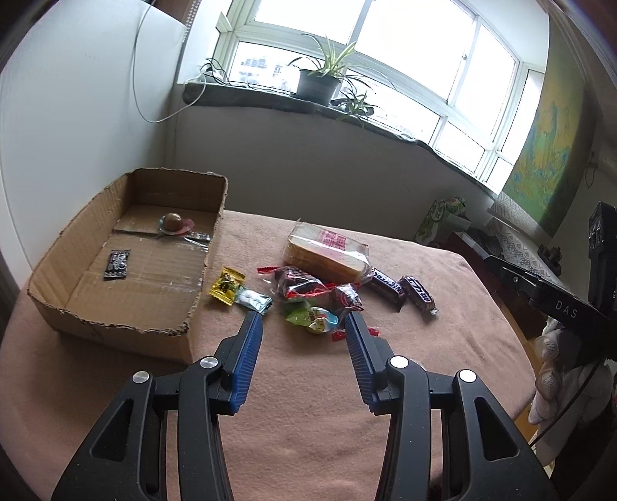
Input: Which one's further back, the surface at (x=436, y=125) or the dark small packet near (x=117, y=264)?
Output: surface at (x=436, y=125)
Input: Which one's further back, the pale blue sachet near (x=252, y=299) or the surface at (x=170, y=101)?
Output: surface at (x=170, y=101)
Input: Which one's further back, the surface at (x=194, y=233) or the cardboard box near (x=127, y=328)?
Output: surface at (x=194, y=233)
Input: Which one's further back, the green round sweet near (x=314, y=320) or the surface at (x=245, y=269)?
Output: surface at (x=245, y=269)
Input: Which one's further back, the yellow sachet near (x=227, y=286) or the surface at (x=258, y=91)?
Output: surface at (x=258, y=91)
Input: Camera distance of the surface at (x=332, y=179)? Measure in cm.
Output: 82.1
